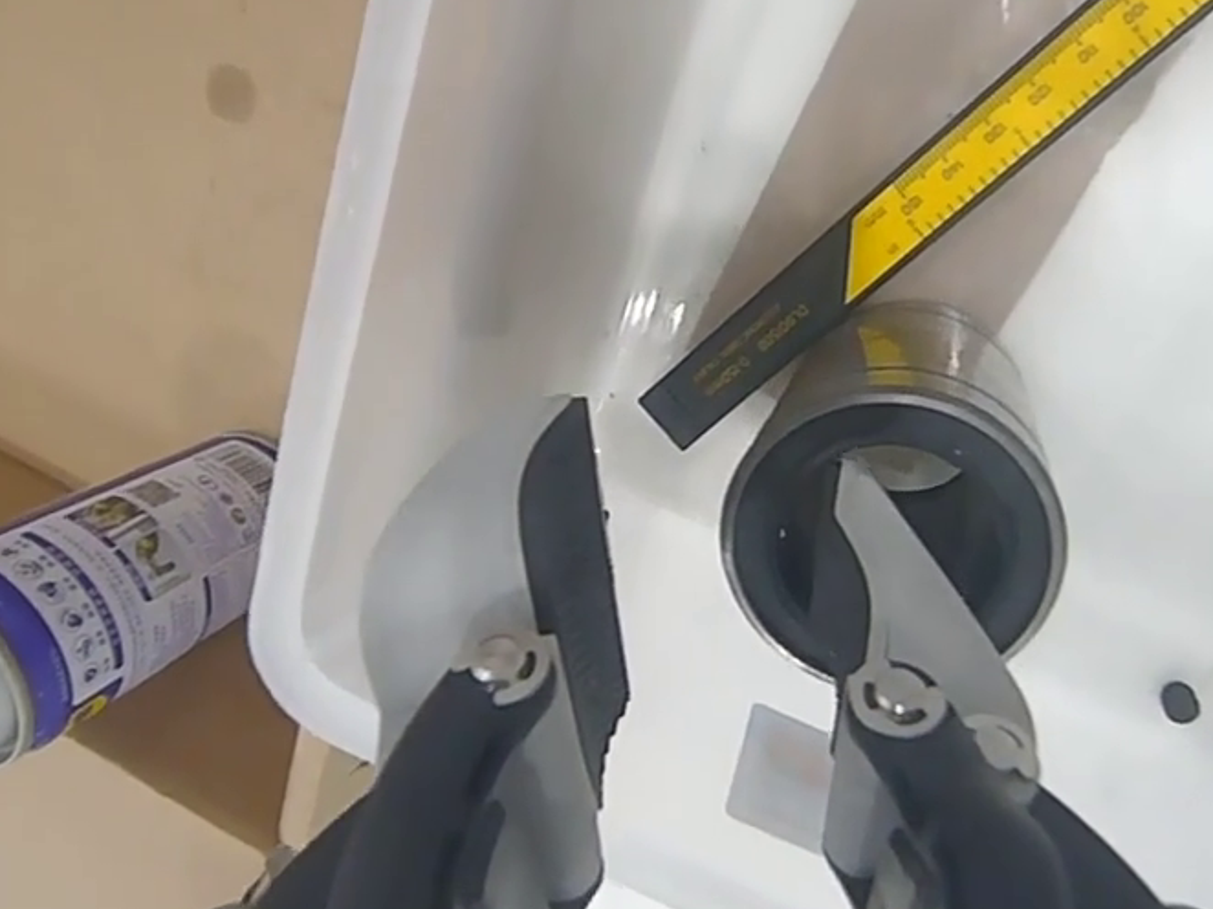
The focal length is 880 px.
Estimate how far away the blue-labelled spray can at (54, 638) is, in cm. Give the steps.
Physical span ≈ 4.1 cm
Edge pixels: (6, 526), (87, 714)
Span in the image = √((87 − 6)² + (714 − 526)²) = 205 px
Depth = focal length × physical span / span in the image = 880 × 4.1 / 205 = 17.6 cm
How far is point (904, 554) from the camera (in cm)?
11.8
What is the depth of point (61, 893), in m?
0.282
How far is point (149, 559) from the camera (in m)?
0.187
